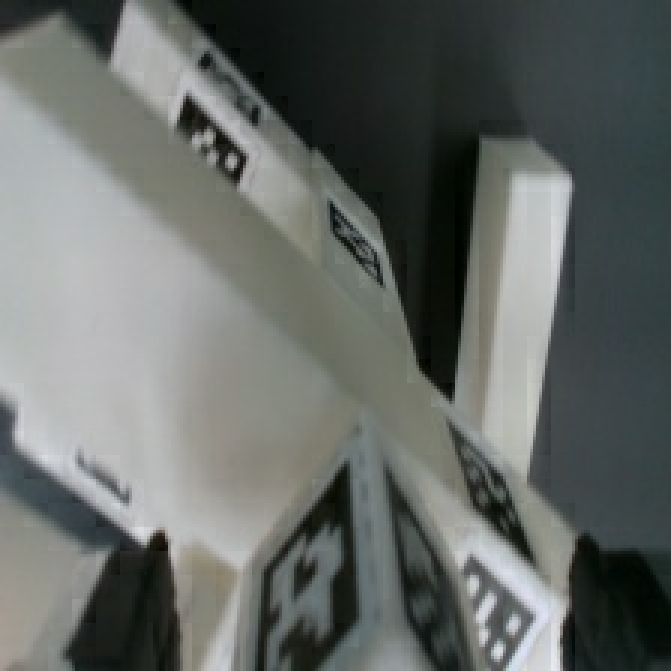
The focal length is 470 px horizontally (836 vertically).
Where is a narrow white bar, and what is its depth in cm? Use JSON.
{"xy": [516, 286], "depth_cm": 16.1}
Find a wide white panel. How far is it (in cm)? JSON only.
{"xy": [181, 331], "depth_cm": 8.0}
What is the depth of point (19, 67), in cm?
7.3
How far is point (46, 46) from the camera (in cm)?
8.1
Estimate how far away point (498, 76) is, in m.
0.175
